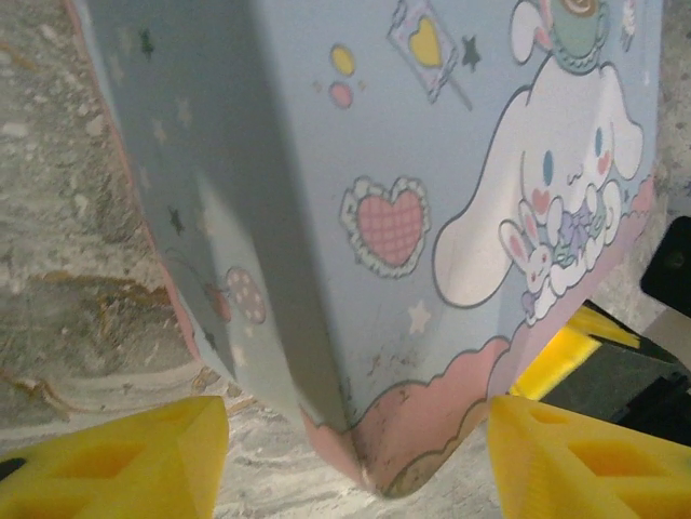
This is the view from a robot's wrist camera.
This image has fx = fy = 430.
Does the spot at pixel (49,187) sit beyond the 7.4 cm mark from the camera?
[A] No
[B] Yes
B
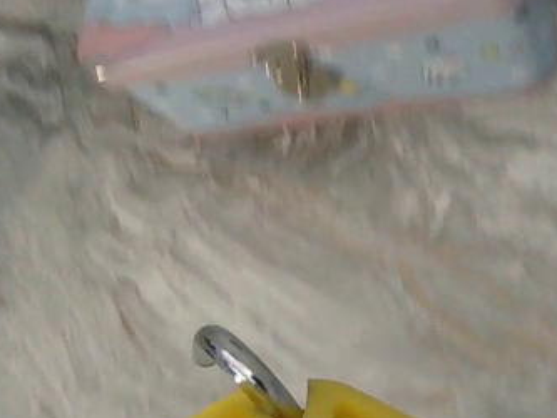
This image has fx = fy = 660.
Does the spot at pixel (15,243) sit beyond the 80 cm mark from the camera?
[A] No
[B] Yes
A
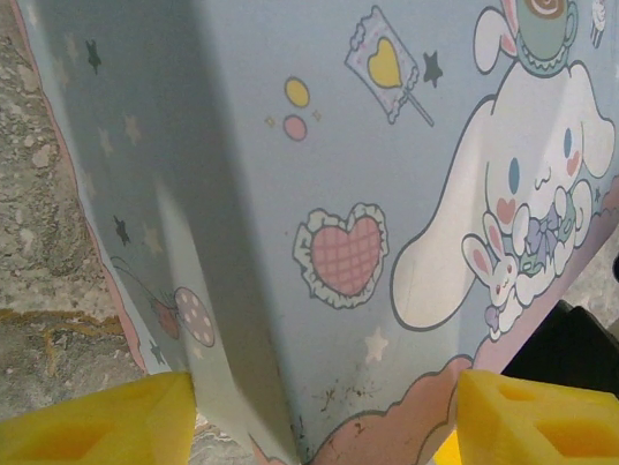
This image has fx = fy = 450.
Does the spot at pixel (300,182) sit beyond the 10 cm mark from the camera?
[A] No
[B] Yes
A
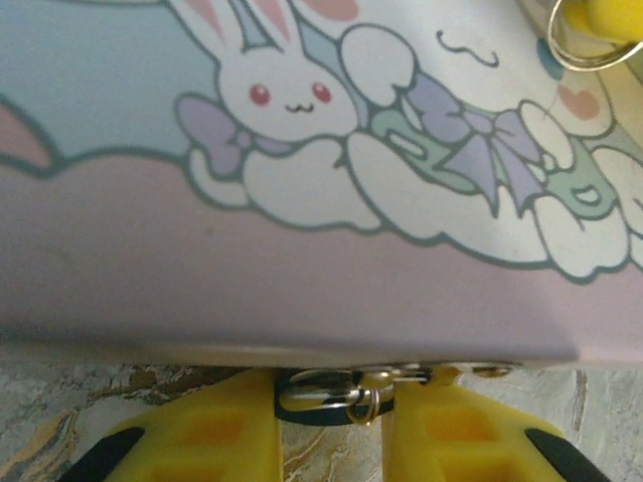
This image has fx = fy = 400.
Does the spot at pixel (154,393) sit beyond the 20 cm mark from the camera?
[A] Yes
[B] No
B
